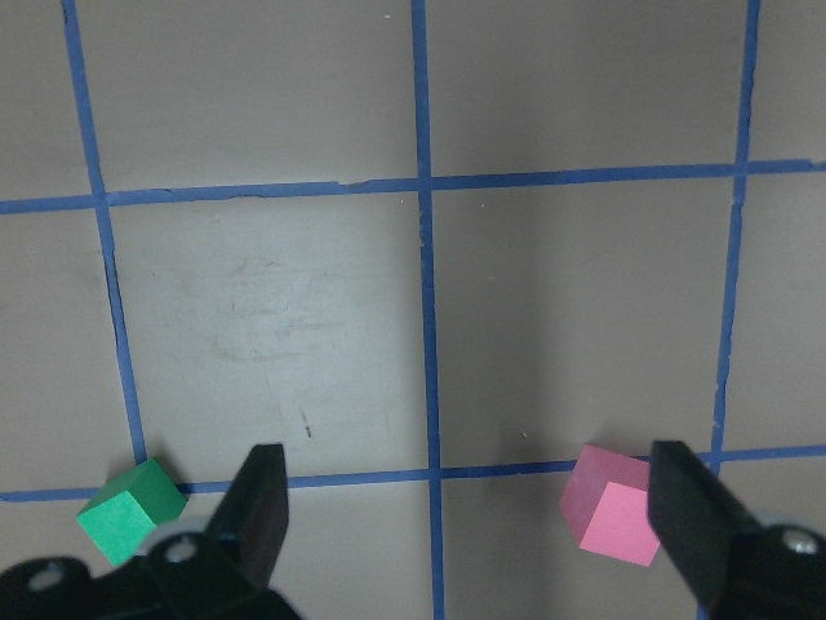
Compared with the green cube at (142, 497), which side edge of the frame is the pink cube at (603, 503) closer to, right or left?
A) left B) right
B

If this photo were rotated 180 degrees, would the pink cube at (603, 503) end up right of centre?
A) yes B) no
B

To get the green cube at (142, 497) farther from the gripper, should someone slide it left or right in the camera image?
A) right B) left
B

